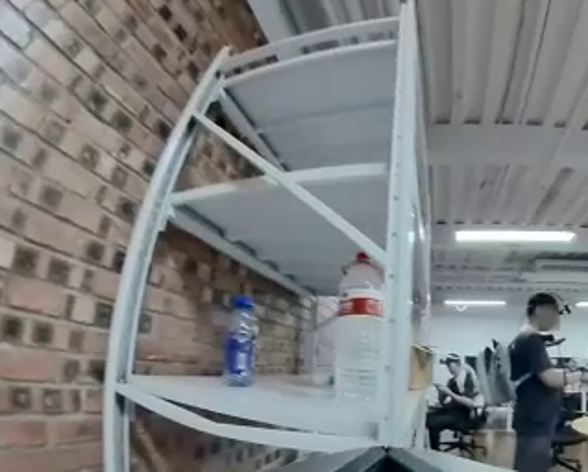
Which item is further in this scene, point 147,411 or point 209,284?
point 209,284

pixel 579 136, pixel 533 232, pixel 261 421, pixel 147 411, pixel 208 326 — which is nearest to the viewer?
pixel 261 421

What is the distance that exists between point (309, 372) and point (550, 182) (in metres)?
2.96

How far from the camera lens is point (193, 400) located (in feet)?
1.55

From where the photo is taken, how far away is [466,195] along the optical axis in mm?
2784

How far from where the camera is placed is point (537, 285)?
139.00 inches

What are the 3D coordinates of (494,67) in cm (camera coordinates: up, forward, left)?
(123.9, 150.2, -122.7)

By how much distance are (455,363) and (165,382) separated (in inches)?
124.43

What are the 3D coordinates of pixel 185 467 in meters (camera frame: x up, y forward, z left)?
(-0.628, 0.661, 0.365)

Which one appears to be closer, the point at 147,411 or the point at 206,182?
the point at 147,411

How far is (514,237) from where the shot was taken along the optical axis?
217.1 cm

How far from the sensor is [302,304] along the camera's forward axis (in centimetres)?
143.2

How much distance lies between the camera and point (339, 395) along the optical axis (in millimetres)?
513

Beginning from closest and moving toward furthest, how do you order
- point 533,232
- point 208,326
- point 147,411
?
point 147,411
point 208,326
point 533,232

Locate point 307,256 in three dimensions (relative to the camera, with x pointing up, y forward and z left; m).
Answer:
(-0.067, 0.953, -0.045)

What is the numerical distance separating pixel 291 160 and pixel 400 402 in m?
1.07

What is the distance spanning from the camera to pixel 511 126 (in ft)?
5.88

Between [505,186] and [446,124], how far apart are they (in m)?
1.10

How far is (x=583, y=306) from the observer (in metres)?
3.06

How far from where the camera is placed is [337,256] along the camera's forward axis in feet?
2.90

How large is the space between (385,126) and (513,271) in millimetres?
4426

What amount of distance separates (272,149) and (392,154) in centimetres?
80.5

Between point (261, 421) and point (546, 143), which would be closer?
point (261, 421)
